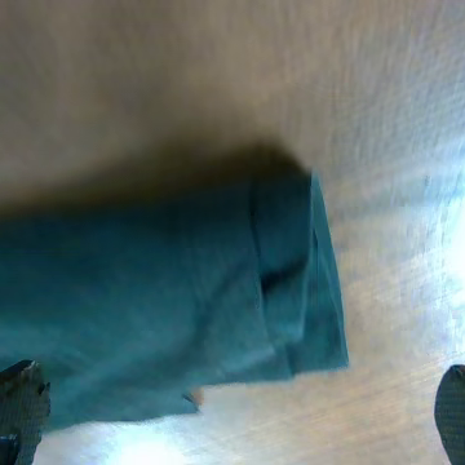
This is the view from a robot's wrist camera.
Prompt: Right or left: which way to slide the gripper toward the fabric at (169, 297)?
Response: The fabric at (169, 297)? left.

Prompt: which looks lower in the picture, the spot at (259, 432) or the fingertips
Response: In the picture, the spot at (259, 432) appears lower than the fingertips.

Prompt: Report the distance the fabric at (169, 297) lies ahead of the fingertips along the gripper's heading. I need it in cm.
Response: 7.6 centimeters along the approach axis.

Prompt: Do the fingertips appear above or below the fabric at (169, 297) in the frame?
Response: In the frame, the fingertips are below the fabric at (169, 297).

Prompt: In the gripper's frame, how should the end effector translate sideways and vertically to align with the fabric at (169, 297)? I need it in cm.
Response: It's 3.0 centimeters to the left and 2.7 centimeters down in the gripper's frame.

